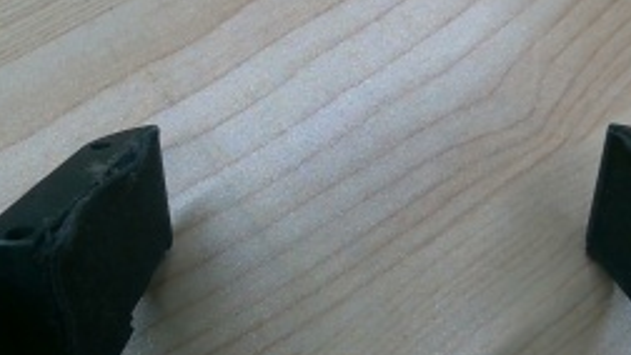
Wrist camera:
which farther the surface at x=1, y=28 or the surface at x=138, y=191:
the surface at x=1, y=28
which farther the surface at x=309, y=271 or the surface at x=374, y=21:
the surface at x=374, y=21
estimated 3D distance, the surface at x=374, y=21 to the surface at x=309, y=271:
5.8 cm
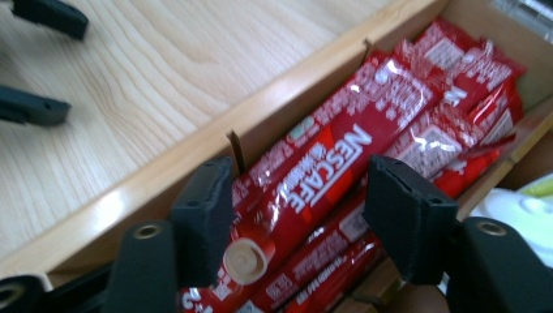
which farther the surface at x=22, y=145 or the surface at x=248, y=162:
the surface at x=22, y=145
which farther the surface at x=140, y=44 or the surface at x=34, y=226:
the surface at x=140, y=44
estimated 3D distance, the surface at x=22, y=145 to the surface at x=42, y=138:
1.2 cm
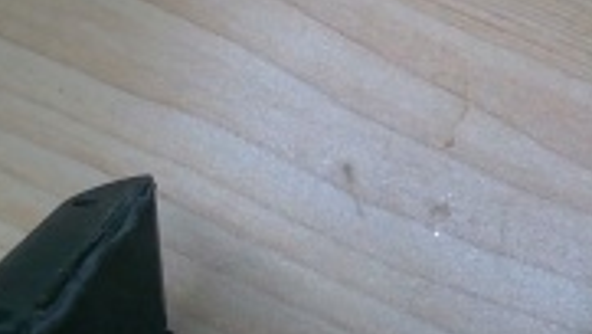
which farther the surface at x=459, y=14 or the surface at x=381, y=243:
the surface at x=459, y=14
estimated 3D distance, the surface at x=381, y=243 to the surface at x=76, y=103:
5.8 cm
